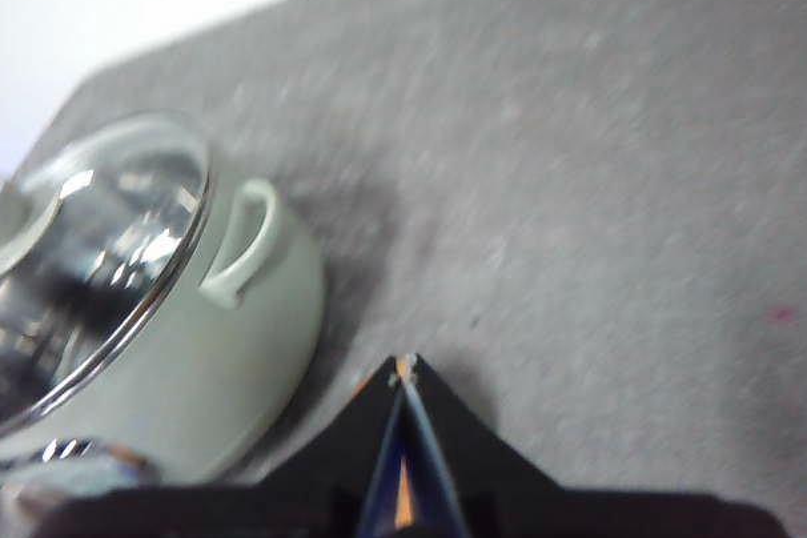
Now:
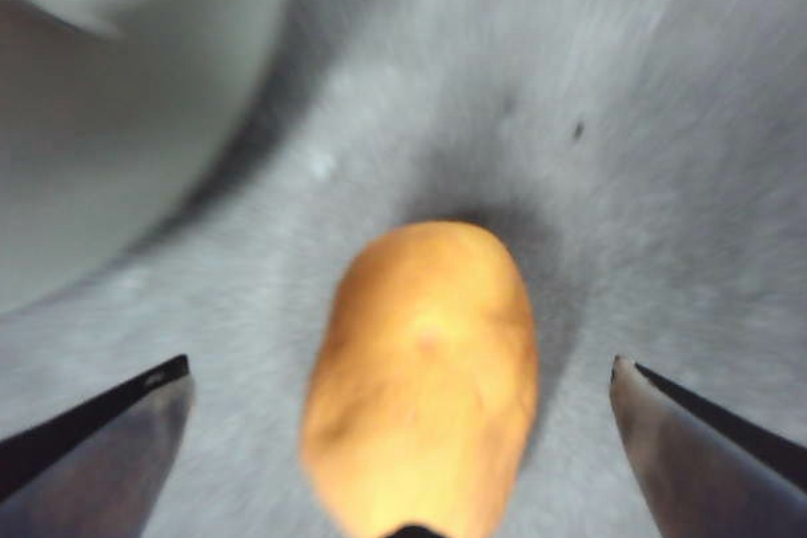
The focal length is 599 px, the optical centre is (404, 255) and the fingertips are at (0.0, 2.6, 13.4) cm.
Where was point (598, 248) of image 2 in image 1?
[497, 372]
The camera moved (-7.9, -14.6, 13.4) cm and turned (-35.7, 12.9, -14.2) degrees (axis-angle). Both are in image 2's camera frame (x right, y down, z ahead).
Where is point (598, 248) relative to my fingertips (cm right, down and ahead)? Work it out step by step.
In image 1: (497, 372)
Lens distortion: small
Corrected for the turn = (497, 372) rotated by (35.7, -12.9, 14.2) degrees = (376, -13)
Shift in y = -13 - 248 = -261 px
Pixels from centre = -13 - 255 = -268 px
Depth = (focal length × move down - pixels from centre × move ahead) / shift = (599 × (-14.6) - (-268) × 13.4) / (-261) = (-8745.4 - (-3591.2)) / (-261) = -5154.2 / (-261) = 19.7 cm
Right of the camera = (x - centre x) × depth / focal length = (598 - 404) × 19.7 / 599 = 6.4 cm
Down from the camera = (y - centre y) × depth / focal length = (248 - 255) × 19.7 / 599 = -0.2 cm
From the fingertips = (right, down, depth) - fingertips = (6.4, -0.2, 19.7) - (0.0, 2.6, 13.4) = (6.4, -2.8, 6.3) cm
Between the fingers? no
